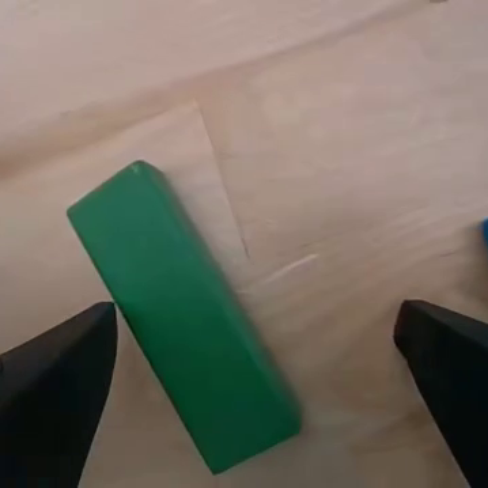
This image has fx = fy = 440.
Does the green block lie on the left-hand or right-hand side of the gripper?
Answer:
Left, I think.
